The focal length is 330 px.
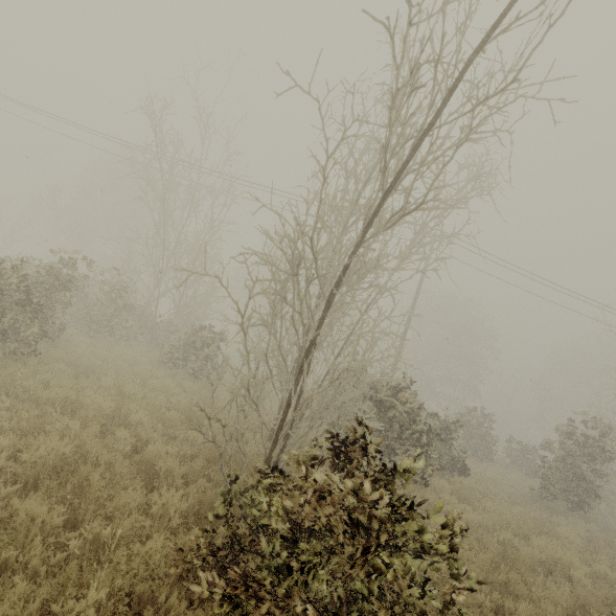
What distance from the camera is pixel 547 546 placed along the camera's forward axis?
27.6 feet

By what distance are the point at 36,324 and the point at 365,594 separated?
35.2 feet

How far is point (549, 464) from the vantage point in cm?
1513

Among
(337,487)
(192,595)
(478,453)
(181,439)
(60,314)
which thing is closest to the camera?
(337,487)

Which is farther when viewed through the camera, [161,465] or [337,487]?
[161,465]

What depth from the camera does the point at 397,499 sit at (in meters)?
2.55

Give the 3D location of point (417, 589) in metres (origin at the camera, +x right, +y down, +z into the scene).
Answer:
(0.80, 2.06, 2.49)

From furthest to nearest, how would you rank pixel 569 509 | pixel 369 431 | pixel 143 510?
pixel 569 509, pixel 143 510, pixel 369 431

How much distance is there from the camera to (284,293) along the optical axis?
558 cm

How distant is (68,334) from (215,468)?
496 inches

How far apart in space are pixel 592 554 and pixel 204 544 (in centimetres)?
1315

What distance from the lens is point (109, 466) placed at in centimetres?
568

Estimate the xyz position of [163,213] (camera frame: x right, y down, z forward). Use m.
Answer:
(-7.80, -5.09, 17.86)

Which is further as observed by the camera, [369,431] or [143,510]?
[143,510]

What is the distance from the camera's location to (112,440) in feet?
21.9

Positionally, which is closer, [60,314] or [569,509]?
[60,314]

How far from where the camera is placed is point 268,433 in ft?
35.6

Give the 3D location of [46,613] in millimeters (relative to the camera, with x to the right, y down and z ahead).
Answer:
(-2487, 2899, 3153)

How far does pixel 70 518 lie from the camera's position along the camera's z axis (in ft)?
14.1

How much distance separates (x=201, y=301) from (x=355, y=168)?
14.0 meters

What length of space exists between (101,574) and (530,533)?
11.0m
